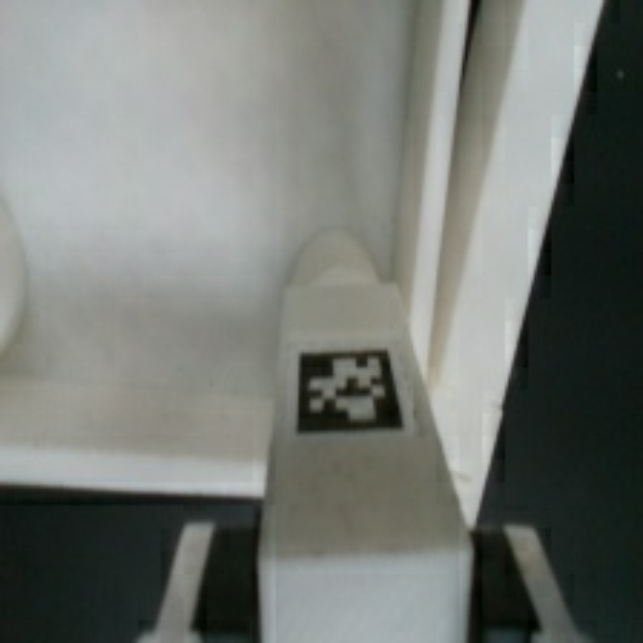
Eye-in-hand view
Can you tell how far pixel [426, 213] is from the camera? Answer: 12.6 cm
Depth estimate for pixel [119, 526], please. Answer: 16.3 cm
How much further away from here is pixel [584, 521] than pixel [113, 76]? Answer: 4.4 cm
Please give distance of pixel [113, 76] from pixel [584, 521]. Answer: 19.0 cm
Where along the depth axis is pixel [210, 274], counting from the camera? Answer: 14.8 cm
